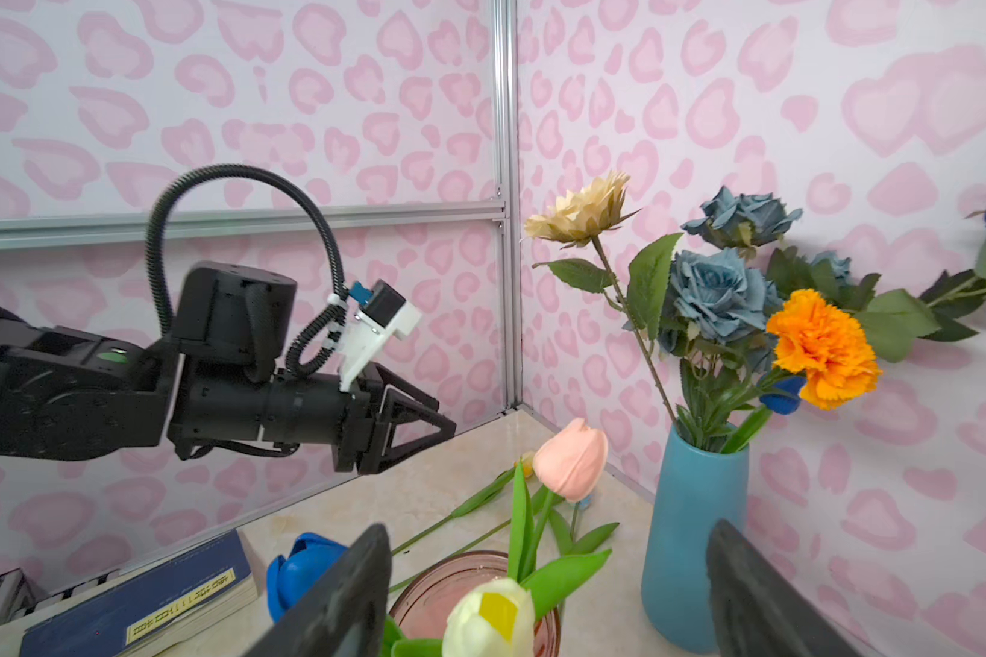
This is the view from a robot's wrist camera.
Input: For an observer way out past the cream-white tulip at [486, 645] and the pink tulip at [571, 456], facing the camera, which would be the background object, the cream-white tulip at [486, 645] or the pink tulip at [571, 456]?
Output: The cream-white tulip.
Input: Of the pink tulip at [571, 456] or the blue tulip at [780, 404], which would a right-moving sweep hit last?
Output: The blue tulip.
Input: To line the cream-white tulip at [486, 645] up horizontally with the blue tulip at [780, 404] in the image, which way should it slide, right or left?
Output: Right.
Input: If a depth map placed the blue tulip at [780, 404] at the distance where the cream-white tulip at [486, 645] really is, would the mapped distance for the blue tulip at [780, 404] be too low or too high?
Output: Too low.
